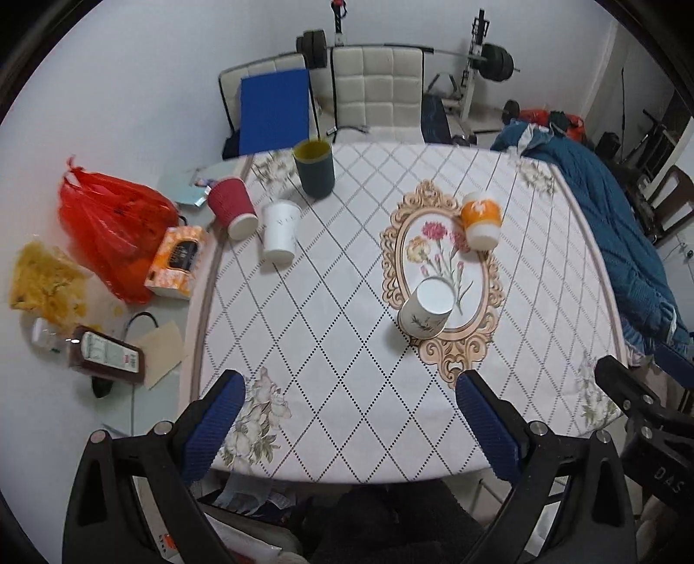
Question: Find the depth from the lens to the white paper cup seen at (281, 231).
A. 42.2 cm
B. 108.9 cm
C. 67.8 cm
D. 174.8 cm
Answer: A.

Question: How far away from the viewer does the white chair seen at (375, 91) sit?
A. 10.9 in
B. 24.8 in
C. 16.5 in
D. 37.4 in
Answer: D.

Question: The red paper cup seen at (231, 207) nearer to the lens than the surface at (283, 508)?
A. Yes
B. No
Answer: A.

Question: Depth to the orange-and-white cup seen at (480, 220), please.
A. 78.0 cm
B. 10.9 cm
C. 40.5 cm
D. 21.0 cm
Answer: C.

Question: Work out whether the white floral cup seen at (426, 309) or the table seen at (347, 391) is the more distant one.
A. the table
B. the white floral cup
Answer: A.

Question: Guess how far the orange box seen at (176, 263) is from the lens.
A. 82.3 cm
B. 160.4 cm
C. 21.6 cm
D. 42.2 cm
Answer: D.

